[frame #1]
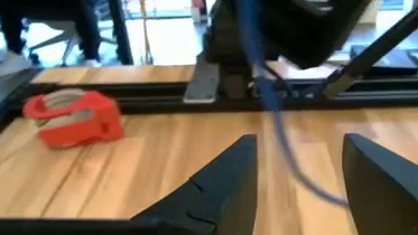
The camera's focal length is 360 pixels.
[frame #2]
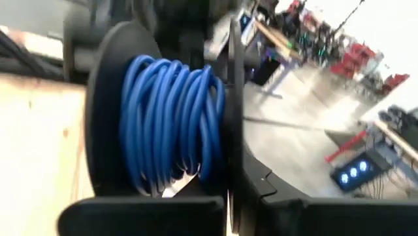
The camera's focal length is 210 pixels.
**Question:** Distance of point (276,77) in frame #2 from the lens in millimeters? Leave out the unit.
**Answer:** 3649

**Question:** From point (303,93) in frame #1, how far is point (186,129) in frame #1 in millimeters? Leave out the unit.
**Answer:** 198

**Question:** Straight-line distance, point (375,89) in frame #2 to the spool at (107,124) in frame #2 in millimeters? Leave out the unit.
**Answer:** 6141

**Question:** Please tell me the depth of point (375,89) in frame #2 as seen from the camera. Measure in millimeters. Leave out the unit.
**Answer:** 4780

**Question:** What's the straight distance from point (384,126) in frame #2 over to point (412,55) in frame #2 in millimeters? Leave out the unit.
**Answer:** 3374

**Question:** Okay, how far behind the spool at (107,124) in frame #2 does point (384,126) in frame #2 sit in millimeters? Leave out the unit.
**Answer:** 2277

